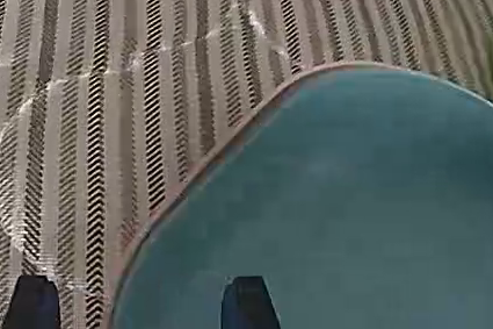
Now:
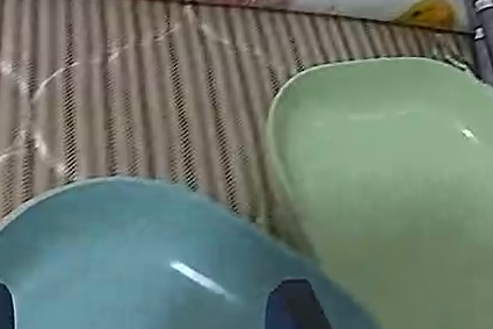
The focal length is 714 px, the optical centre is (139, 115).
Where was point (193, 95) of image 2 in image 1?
out of view
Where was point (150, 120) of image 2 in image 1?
[367, 8]
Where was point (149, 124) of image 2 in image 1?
[367, 13]
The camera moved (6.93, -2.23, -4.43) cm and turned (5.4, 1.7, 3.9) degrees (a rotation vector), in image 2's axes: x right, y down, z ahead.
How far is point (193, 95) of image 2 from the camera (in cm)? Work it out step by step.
Same point in image 1: out of view, so can't triangulate
Estimated depth: about 31.1 cm
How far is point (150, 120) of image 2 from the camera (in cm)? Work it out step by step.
Same point in image 1: (367, 8)
Lens distortion: too large to triangulate
Estimated depth: about 29.8 cm
